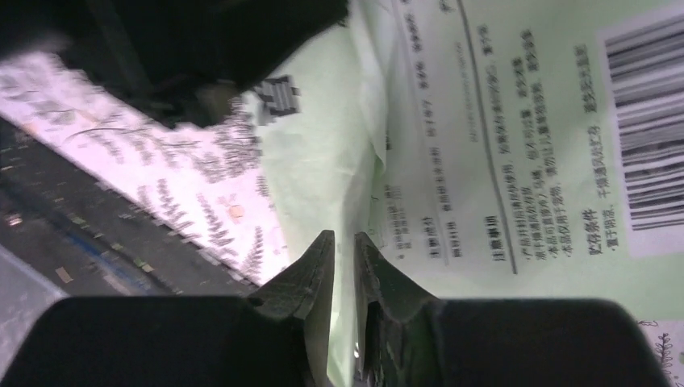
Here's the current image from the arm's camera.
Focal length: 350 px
At what distance from the camera does the point at <270, 160> appear? No need to be exact. Answer: ~0.19 m
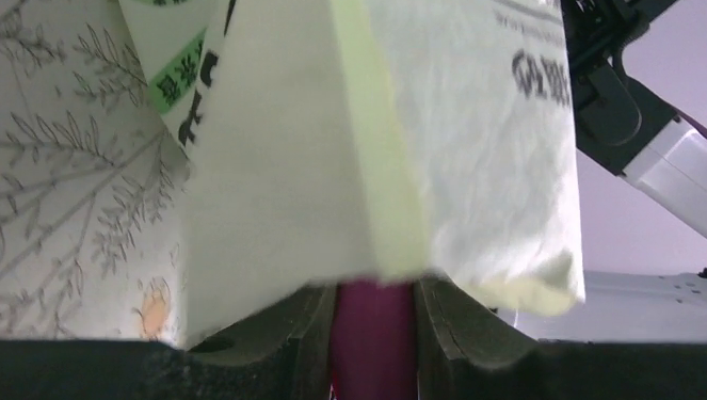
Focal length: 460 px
At what distance from the camera does the point at <363, 390> appear? No need to be exact. Answer: ~0.10 m
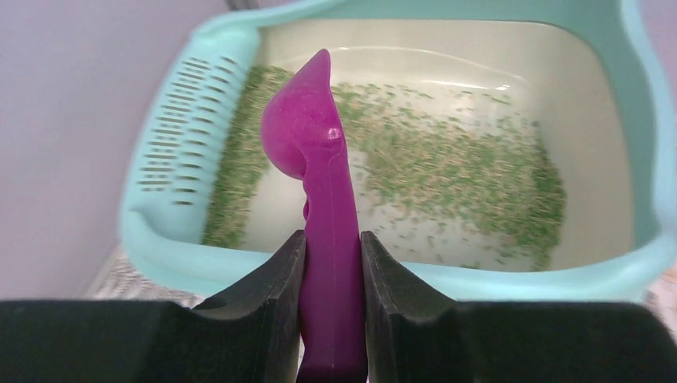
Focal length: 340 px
At what distance from the camera does the point at <568, 273> appear? No need to be exact. Answer: ~0.20 m
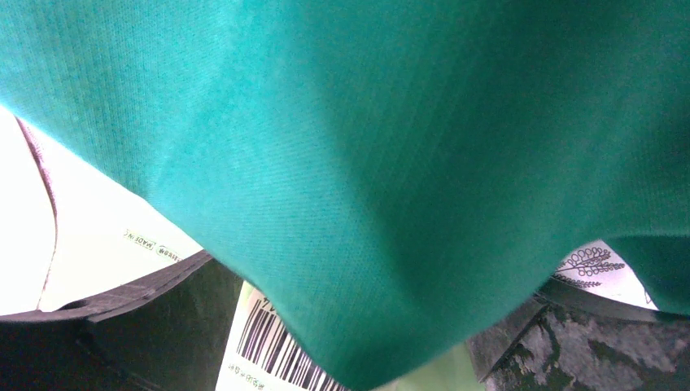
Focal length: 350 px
At what distance from the camera does the point at <565, 327> appear? No need to be exact. Answer: ~0.07 m
